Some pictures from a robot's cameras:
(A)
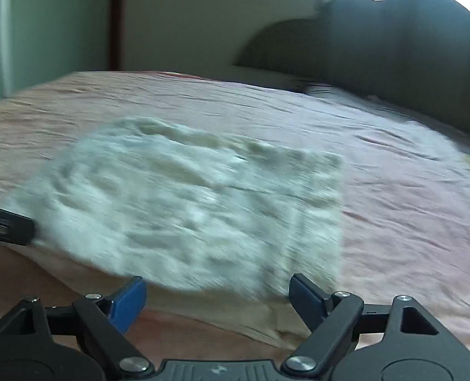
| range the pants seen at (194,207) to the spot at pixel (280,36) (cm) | 135.3 |
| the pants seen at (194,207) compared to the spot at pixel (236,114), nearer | pants seen at (194,207) |
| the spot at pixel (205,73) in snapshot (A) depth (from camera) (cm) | 147.4 |
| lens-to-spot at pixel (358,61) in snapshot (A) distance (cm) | 122.1 |
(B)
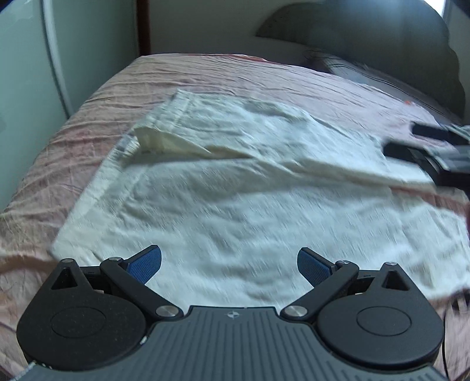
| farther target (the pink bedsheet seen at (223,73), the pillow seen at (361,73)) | pillow |
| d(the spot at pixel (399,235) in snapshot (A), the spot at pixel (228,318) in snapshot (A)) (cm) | 22.1 |
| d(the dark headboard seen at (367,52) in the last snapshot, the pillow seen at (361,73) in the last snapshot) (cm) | 32.9 |
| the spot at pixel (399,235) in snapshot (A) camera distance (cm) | 27.1 |
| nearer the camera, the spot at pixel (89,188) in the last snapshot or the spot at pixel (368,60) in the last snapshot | spot at pixel (89,188) in the last snapshot |
